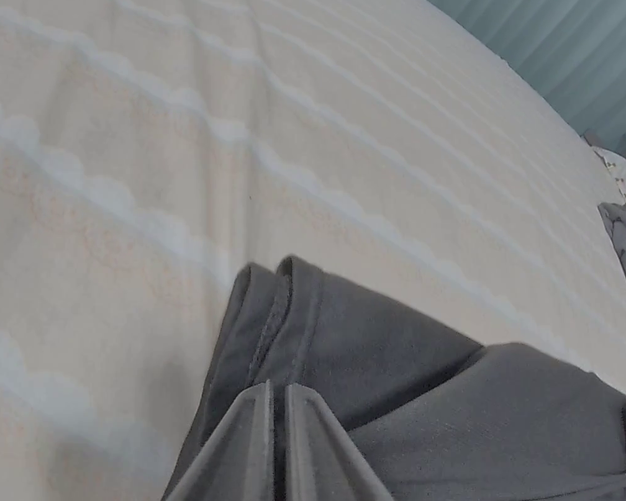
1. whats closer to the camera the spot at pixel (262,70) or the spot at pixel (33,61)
The spot at pixel (33,61)
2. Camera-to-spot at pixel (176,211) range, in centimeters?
13.7 centimeters
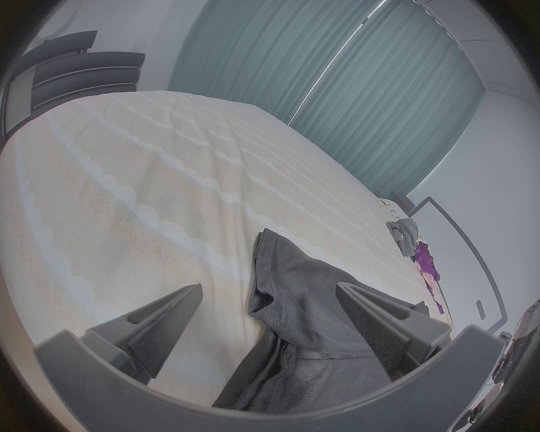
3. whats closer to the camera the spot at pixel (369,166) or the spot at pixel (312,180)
The spot at pixel (312,180)
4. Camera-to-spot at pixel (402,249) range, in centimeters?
47.9 centimeters
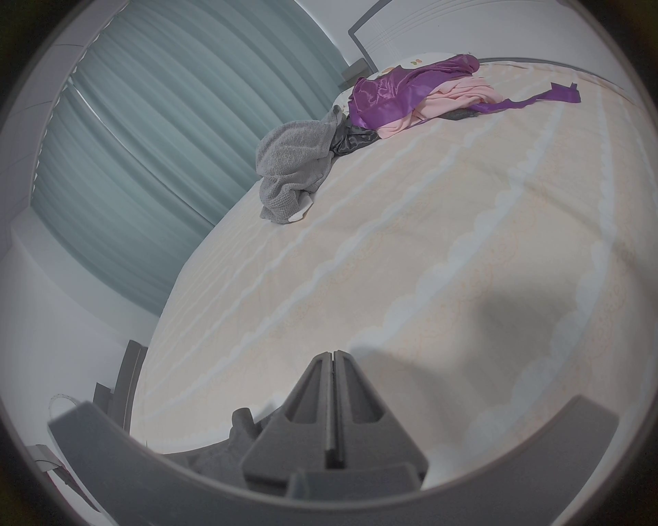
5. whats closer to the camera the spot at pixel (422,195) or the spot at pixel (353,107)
The spot at pixel (422,195)
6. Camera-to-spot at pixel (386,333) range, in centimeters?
9.9 centimeters
